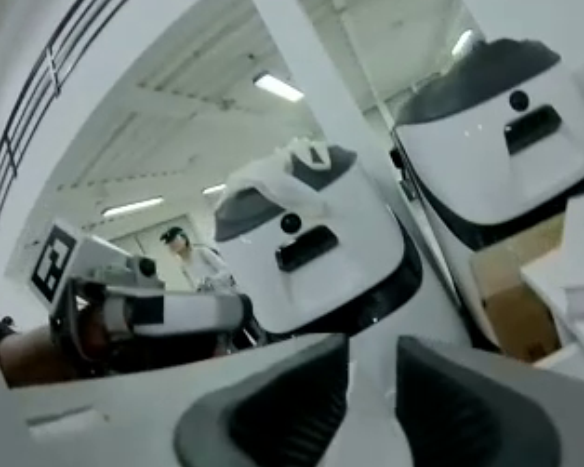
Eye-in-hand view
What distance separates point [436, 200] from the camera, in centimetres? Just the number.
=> 72.9
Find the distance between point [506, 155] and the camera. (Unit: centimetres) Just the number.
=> 50.6
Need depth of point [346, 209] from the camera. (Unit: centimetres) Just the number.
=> 72.8
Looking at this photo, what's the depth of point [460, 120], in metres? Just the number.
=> 0.539
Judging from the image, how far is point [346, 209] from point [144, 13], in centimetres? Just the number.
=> 211.0
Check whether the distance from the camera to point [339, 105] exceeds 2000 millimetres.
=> Nope.
